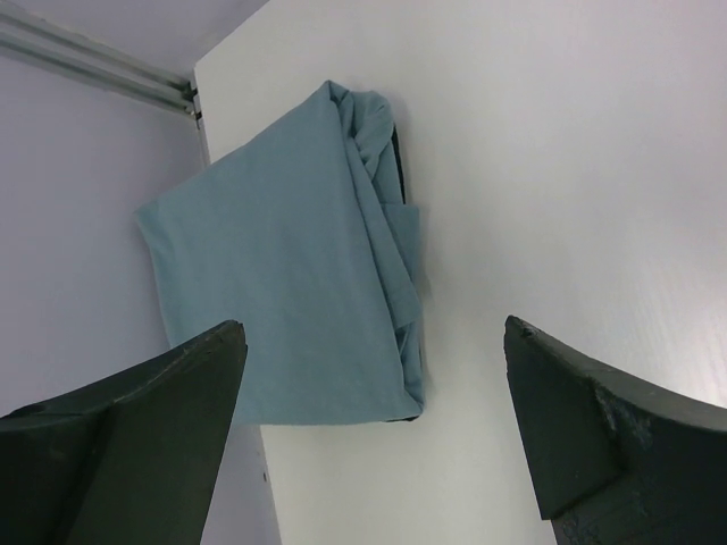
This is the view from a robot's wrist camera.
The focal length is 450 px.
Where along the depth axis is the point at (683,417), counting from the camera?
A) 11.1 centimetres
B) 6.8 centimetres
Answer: B
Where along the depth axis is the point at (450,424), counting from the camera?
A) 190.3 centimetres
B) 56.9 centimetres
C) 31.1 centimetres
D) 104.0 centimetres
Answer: C
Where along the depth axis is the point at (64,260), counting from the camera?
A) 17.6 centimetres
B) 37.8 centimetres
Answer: B
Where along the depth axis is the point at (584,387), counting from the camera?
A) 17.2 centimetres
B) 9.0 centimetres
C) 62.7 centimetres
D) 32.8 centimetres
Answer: B
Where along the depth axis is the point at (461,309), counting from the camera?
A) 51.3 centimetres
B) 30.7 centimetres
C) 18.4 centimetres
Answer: B
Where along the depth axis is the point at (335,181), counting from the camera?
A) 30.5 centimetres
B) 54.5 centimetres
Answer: A
